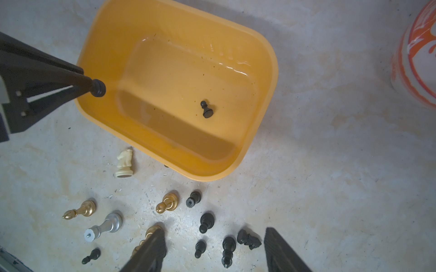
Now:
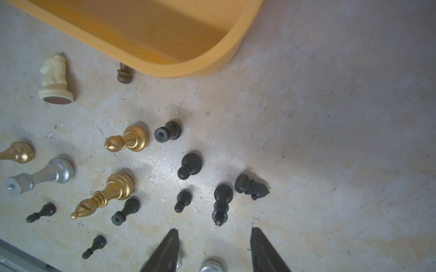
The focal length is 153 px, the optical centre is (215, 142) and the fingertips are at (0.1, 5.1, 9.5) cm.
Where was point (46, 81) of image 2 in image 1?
[120, 165]
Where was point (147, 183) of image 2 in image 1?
[174, 234]
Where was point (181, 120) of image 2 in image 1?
[201, 190]
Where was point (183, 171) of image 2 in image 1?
[203, 227]
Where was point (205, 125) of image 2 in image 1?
[217, 194]
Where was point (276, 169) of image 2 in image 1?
[265, 226]
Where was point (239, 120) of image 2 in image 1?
[238, 192]
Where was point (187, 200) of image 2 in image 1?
[203, 249]
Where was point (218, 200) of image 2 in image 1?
[225, 249]
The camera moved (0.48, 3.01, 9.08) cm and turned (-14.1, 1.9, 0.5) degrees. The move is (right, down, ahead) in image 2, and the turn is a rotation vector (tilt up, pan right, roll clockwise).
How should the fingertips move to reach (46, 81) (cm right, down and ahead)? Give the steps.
Same point in image 1: (120, 165)
Lens distortion: small
With the camera's turn undone = (120, 165) rotated by (14.1, -1.9, -0.5) degrees = (114, 128)
Shift in x = 114 − 46 = 68 px
Pixels from centre = 114 − 215 = -101 px
Depth = (focal length × move right − pixels from centre × move ahead) / shift = (153 × 0.48 − (-101) × 9.08) / 68 = (73.44 − (-917.08)) / 68 = 990.52 / 68 = 14.6 cm
Right of the camera ≈ -16.2 cm
Down from the camera ≈ -5.5 cm
Offset = (right, down, depth) − fingertips = (-16.2, -5.5, 14.6) − (0.1, 5.1, 9.5) = (-16.3, -10.6, 5.1) cm
Is that point where the fingertips would close? no
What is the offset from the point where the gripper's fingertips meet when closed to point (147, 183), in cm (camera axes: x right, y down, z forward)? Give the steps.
Same point in image 1: (174, 234)
Lens distortion: small
With the camera's turn undone = (174, 234) rotated by (14.1, -1.9, -0.5) degrees = (174, 189)
Shift in x = 174 − 147 = 27 px
Pixels from centre = 174 − 215 = -41 px
Depth = (focal length × move right − pixels from centre × move ahead) / shift = (153 × 0.48 − (-41) × 9.08) / 27 = (73.44 − (-372.28)) / 27 = 445.72 / 27 = 16.5 cm
Right of the camera ≈ -7.3 cm
Down from the camera ≈ 4.1 cm
Offset = (right, down, depth) − fingertips = (-7.3, 4.1, 16.5) − (0.1, 5.1, 9.5) = (-7.4, -1.0, 7.0) cm
Is that point where the fingertips would close? no
